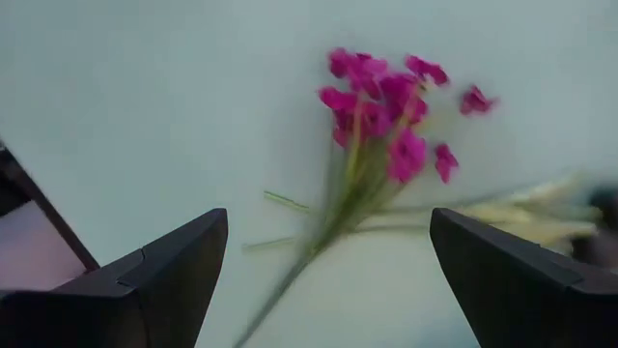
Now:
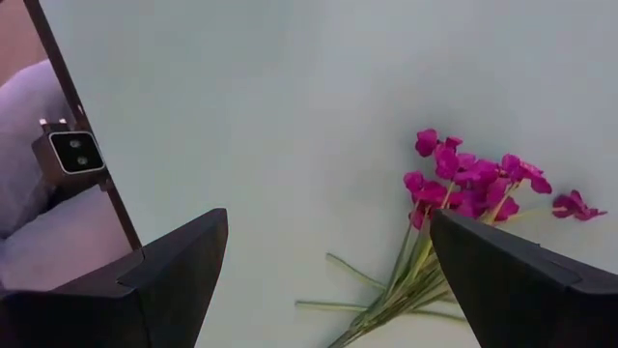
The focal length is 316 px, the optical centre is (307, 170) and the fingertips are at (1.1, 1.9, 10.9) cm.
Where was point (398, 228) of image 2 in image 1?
[325, 151]
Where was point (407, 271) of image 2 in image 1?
[339, 189]
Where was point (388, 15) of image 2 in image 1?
out of view
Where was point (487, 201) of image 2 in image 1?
[400, 107]
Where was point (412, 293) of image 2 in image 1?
[345, 209]
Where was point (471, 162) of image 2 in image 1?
[379, 69]
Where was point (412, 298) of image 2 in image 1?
[346, 214]
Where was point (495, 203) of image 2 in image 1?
[409, 109]
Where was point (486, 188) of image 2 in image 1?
[397, 95]
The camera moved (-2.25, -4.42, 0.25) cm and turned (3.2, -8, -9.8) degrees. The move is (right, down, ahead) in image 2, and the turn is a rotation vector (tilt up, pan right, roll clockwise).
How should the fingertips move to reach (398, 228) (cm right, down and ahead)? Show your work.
Match in image 1: (325, 151)
Lens distortion: small
Corrected for the turn = (325, 151) rotated by (-3.2, 8, 9.8) degrees = (371, 176)
Disparity in y = 176 − 228 = -52 px
Pixels from centre = 176 − 170 = 6 px
Depth = (focal length × move down − pixels from centre × move ahead) ÷ disparity = (316 × (-4.42) − 6 × 0.25) ÷ (-52) = (-1396.72 − 1.5) ÷ (-52) = -1398.22 ÷ (-52) = 26.9 cm
Right of the camera = (x − centre x) × depth ÷ focal length = (398 − 307) × 26.9 ÷ 316 = 7.7 cm
Down from the camera = (y − centre y) × depth ÷ focal length = (228 − 170) × 26.9 ÷ 316 = 4.9 cm
Offset = (right, down, depth) − fingertips = (7.7, 4.9, 26.9) − (1.1, 1.9, 10.9) = (6.6, 3.0, 16.0) cm
Between the fingers? no
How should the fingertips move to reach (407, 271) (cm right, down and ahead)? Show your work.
Match in image 1: (339, 189)
Lens distortion: small
Corrected for the turn = (339, 189) rotated by (-3.2, 8, 9.8) degrees = (379, 217)
Disparity in y = 217 − 271 = -54 px
Pixels from centre = 217 − 170 = 47 px
Depth = (focal length × move down − pixels from centre × move ahead) ÷ disparity = (316 × (-4.42) − 47 × 0.25) ÷ (-54) = (-1396.72 − 11.75) ÷ (-54) = -1408.47 ÷ (-54) = 26.1 cm
Right of the camera = (x − centre x) × depth ÷ focal length = (407 − 307) × 26.1 ÷ 316 = 8.3 cm
Down from the camera = (y − centre y) × depth ÷ focal length = (271 − 170) × 26.1 ÷ 316 = 8.3 cm
Offset = (right, down, depth) − fingertips = (8.3, 8.3, 26.1) − (1.1, 1.9, 10.9) = (7.2, 6.4, 15.2) cm
Between the fingers? no
